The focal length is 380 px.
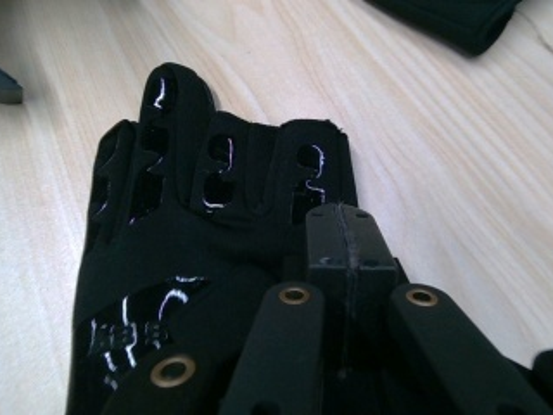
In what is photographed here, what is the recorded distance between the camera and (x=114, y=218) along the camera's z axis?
11.4 cm

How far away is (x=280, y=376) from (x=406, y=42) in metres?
0.175

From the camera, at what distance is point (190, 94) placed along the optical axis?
15.5 cm

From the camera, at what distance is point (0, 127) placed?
172 millimetres

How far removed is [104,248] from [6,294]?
0.063 meters

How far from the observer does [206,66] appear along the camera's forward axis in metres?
0.179

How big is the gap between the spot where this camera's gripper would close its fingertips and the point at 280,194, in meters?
0.021

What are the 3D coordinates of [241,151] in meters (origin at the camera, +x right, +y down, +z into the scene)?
(-0.013, -0.020, 0.138)

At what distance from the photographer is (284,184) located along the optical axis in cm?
12.6

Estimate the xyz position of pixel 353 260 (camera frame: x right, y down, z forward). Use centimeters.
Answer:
(1.6, 1.1, 7.7)

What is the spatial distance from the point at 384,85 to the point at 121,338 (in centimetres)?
14.4

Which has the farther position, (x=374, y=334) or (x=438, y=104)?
(x=438, y=104)

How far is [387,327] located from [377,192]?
3.27 inches

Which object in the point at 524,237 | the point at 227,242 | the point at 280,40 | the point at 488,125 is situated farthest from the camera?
the point at 280,40

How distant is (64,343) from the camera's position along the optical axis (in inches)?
5.15

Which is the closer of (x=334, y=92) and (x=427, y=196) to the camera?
(x=427, y=196)

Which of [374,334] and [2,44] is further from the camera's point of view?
[2,44]

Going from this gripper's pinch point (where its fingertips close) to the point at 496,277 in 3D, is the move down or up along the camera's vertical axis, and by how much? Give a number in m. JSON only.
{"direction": "down", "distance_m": 0.019}

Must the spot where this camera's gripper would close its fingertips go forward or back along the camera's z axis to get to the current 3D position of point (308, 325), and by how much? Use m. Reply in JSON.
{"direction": "back", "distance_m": 0.050}

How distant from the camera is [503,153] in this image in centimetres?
15.1

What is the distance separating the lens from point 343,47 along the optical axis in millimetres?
179

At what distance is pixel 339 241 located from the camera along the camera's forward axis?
0.085 metres

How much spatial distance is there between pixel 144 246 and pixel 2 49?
0.529 feet

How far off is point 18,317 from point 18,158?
0.068 metres

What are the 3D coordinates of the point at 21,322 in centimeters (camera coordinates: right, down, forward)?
(-8.8, 4.0, 13.5)

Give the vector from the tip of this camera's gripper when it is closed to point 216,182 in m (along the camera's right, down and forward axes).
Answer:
(-0.035, -0.015, 0.012)

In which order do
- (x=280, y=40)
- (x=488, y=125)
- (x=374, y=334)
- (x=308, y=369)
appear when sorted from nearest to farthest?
(x=308, y=369)
(x=374, y=334)
(x=488, y=125)
(x=280, y=40)
